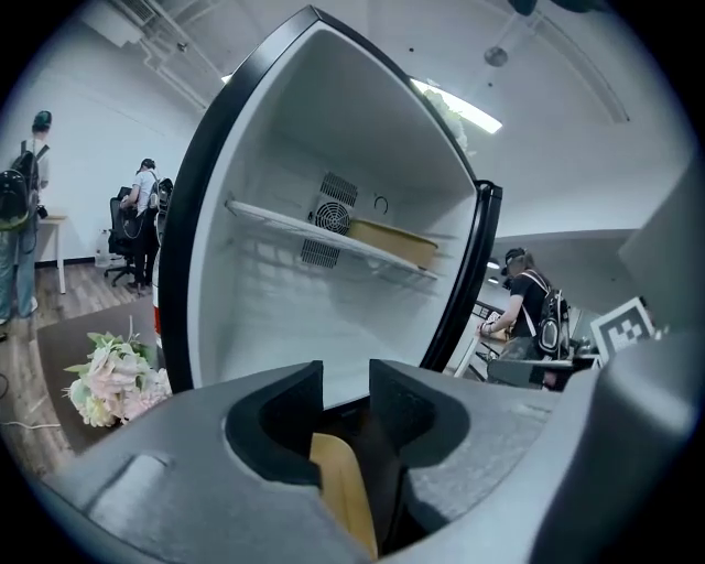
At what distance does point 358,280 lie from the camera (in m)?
0.440

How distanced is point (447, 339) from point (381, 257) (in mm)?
236

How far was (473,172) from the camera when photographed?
0.249 meters

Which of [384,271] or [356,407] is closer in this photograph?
[356,407]

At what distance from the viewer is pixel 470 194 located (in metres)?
0.277

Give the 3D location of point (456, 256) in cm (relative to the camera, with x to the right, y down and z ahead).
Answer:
(21.6, -4.6, 29.8)

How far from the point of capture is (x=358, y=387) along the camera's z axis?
0.247 m

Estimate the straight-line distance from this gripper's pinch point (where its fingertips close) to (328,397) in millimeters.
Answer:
158

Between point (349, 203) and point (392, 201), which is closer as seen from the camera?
point (349, 203)

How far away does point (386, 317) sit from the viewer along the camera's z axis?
0.414 m

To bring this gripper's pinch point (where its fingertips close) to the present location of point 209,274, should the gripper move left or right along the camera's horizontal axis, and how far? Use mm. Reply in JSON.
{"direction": "left", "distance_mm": 116}

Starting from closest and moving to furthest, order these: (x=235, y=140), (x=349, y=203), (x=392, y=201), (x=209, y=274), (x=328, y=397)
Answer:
1. (x=235, y=140)
2. (x=209, y=274)
3. (x=328, y=397)
4. (x=349, y=203)
5. (x=392, y=201)

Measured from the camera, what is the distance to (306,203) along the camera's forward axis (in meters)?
0.310

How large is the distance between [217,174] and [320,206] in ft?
0.865

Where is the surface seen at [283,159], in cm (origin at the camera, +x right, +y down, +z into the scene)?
(-12.2, -22.6, 26.2)

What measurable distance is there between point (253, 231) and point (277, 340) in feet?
0.681

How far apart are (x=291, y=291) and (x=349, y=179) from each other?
0.282 m

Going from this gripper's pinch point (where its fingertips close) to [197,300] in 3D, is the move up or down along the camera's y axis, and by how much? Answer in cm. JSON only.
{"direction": "up", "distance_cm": 3.9}

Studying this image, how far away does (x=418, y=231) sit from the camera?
374 millimetres

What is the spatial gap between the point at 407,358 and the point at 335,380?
0.183 metres

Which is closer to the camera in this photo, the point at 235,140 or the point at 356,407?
the point at 235,140

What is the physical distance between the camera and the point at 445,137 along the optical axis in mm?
181

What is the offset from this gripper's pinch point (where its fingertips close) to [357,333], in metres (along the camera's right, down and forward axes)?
(0.016, 0.093, 0.326)

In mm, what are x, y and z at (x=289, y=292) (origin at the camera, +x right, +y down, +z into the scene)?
(-126, 28, 341)

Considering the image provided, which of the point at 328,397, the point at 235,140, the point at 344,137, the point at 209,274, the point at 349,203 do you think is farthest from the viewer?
the point at 349,203

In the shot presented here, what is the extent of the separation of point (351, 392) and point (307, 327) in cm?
18.8

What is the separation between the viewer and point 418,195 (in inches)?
14.61
